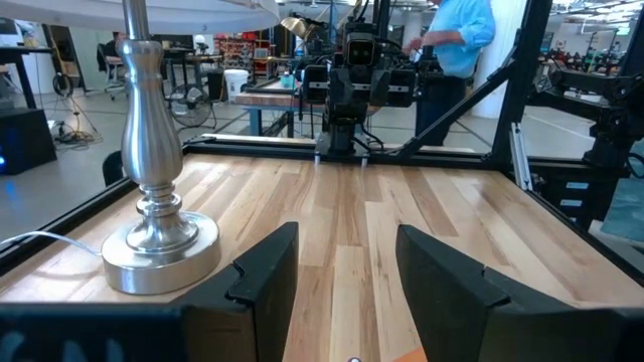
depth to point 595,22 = 344 centimetres.
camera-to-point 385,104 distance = 57 centimetres.
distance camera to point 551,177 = 75 centimetres.
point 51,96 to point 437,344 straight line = 510 centimetres.
